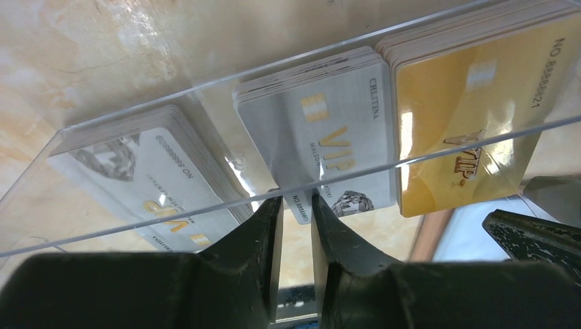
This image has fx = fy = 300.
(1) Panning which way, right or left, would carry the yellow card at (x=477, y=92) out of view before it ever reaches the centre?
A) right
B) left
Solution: B
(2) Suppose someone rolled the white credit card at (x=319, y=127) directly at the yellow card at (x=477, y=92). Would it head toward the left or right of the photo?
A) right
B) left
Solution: A
